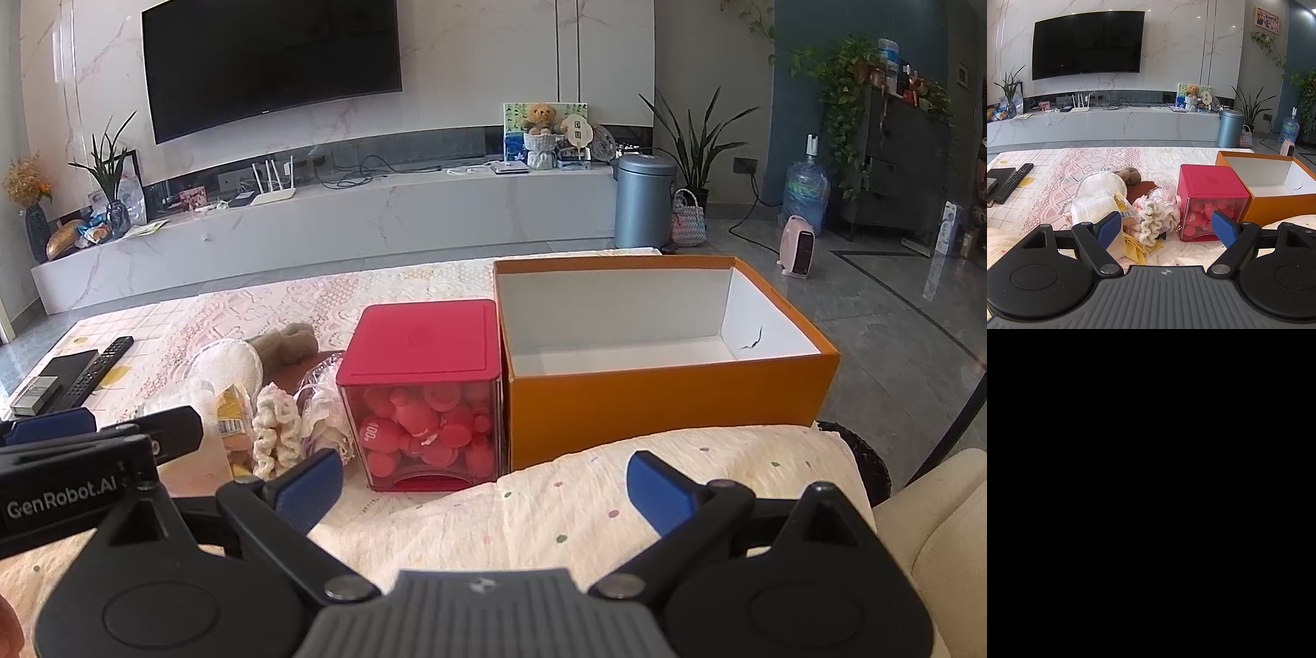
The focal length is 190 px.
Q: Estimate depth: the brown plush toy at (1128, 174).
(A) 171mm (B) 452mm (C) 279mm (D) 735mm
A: B
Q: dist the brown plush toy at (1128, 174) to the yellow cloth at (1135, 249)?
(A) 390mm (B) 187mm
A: B
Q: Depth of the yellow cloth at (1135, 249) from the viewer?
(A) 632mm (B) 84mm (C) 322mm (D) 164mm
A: C
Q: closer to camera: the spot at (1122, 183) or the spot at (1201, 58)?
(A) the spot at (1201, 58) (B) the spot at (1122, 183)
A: B
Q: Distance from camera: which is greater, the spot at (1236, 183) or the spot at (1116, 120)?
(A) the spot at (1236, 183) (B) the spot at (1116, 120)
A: B
